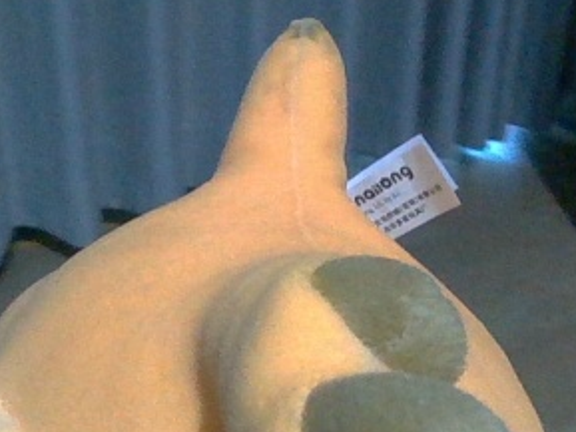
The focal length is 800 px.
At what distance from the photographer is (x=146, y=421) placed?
0.117 m

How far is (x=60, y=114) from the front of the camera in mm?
939

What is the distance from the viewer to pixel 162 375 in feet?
0.399

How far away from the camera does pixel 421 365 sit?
7.7 centimetres

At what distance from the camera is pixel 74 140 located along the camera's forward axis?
95.6 centimetres

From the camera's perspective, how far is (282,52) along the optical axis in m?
0.233

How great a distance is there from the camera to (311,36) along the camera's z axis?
24.1 cm

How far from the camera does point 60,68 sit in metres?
0.914

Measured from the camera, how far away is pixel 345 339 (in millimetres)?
75
